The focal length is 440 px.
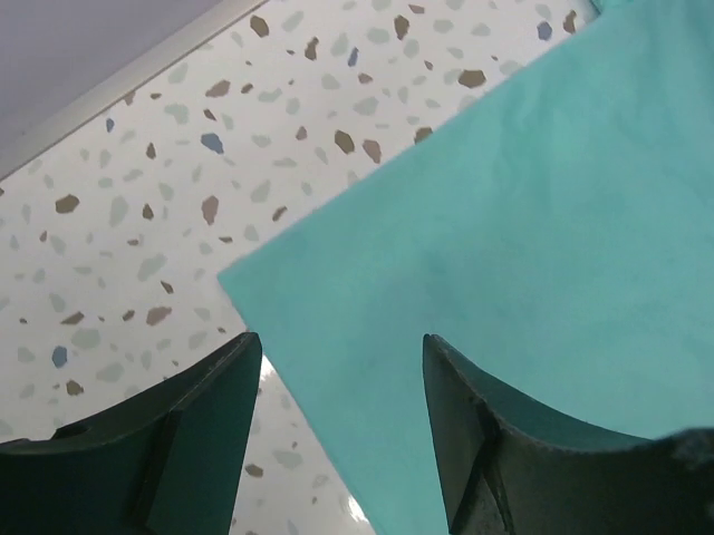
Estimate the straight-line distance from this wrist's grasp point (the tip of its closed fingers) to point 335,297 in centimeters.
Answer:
18.0

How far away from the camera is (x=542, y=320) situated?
0.324 metres

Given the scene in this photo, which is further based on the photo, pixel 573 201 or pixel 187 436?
pixel 573 201

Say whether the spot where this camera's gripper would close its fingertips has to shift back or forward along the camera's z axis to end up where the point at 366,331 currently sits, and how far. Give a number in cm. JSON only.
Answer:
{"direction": "forward", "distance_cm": 17.7}

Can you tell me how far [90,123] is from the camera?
0.345m

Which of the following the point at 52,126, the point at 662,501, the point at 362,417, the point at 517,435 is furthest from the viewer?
the point at 52,126

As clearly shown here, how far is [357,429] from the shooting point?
31.9 cm

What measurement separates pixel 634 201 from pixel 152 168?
375mm

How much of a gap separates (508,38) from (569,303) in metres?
0.215

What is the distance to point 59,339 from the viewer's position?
0.327 meters

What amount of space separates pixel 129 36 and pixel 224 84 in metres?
0.082

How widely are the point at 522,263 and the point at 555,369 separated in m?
0.082

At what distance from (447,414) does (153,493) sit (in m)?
0.067

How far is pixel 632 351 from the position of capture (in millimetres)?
321

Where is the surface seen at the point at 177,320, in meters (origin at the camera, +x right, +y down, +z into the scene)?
(-0.141, 0.037, 0.328)

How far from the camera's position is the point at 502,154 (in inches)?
13.20

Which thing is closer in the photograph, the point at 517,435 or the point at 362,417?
the point at 517,435

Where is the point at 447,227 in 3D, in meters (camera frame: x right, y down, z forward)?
(0.064, -0.033, 0.331)

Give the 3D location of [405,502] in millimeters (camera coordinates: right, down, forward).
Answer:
(30, 168, 313)

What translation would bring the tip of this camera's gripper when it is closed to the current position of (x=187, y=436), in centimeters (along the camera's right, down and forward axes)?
(-2.6, 0.8, -6.3)

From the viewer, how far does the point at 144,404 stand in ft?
0.281

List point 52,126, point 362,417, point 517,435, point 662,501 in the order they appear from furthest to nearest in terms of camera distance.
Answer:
1. point 52,126
2. point 362,417
3. point 517,435
4. point 662,501

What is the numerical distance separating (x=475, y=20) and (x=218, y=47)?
8.20 inches

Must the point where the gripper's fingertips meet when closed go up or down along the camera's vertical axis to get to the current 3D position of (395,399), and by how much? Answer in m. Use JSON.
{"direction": "down", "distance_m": 0.070}

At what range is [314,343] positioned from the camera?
0.325 meters

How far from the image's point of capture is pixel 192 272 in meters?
0.331

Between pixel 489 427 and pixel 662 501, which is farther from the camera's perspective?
pixel 489 427
